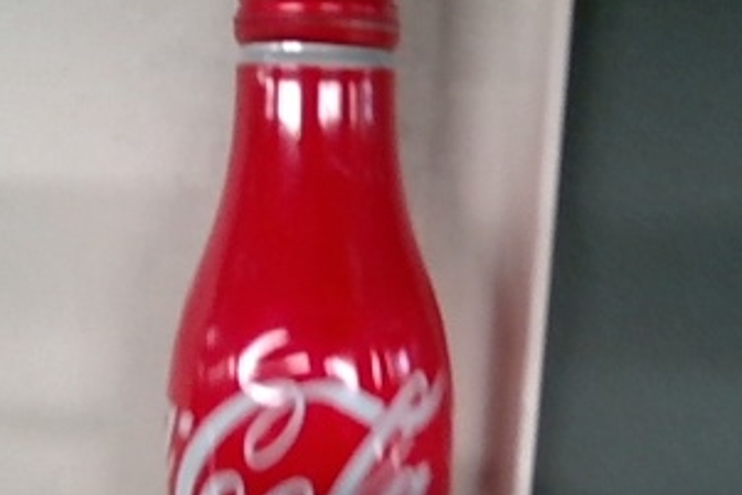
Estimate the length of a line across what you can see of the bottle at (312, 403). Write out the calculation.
True span ≈ 4.7 cm
Edge pixels: (170, 401), (449, 406)
Span in the image = √((449 − 170)² + (406 − 401)²) = 279 px
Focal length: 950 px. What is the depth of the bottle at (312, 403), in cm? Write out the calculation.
Distance = focal length × true span / span in the image = 950 × 4.7 / 279 = 16.0 cm
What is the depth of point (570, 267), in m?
0.196
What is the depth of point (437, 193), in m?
0.194
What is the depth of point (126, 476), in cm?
20.6
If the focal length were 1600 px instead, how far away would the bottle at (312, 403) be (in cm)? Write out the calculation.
Distance = focal length × true span / span in the image = 1600 × 4.7 / 279 = 27.0 cm
